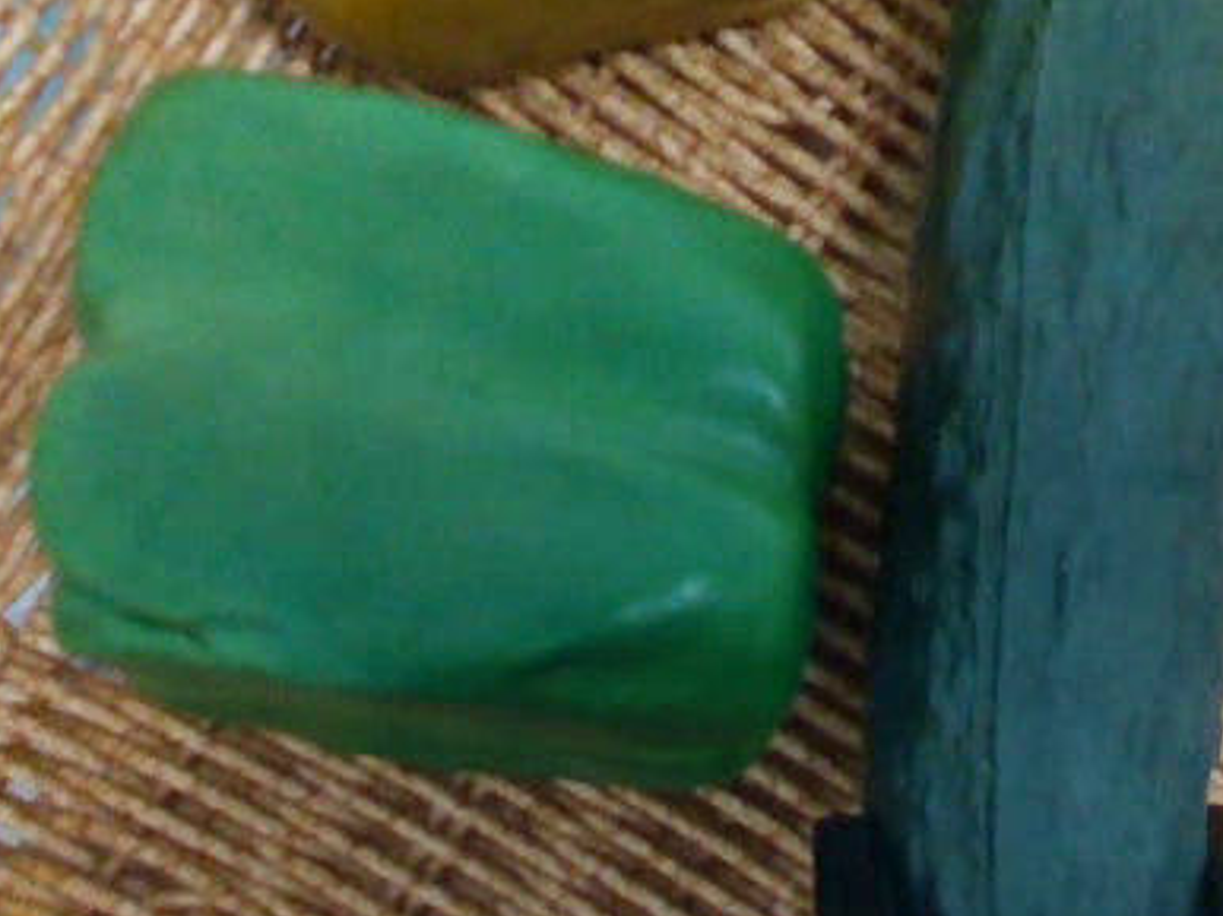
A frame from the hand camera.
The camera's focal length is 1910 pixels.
Would the green bell pepper go between two walls 4 centimetres apart?
No
Please give distance of the long dark green cucumber at pixel [1069, 543] from the green bell pepper at pixel [438, 486]. In centimetres, please.
6.1
